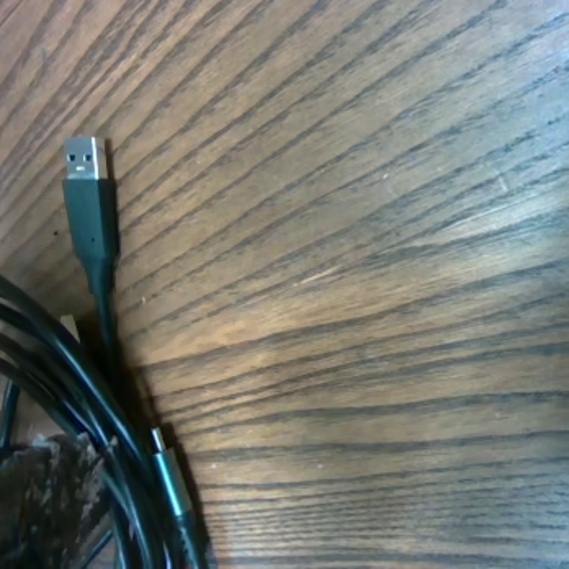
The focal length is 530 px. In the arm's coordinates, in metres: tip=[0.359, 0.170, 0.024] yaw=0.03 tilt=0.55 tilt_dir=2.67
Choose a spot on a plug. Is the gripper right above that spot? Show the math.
Plug: at (84, 161)
Going straight down, the gripper lands at: (424, 399)
Gap right in the image ≈ -0.112 m
Gap up in the image ≈ 0.055 m
Image right, in the arm's axes = (cos(yaw), sin(yaw)) = (cos(0.03), sin(0.03)) = (1.000, 0.030)
Image up, in the arm's axes = (-sin(yaw), cos(yaw)) = (-0.030, 1.000)
Move = gap right × image right + gap up × image up = -0.112 × (1.000, 0.030) + 0.055 × (-0.030, 1.000) = (-0.114, 0.052) m
Goal = tip + move = (0.359, 0.170) + (-0.114, 0.052) = (0.245, 0.222) m
Length of the move = √((-0.114)² + 0.052²) = 0.125 m
Lined up (within 0.02 m)? 0.125 ≥ 0.02, so no
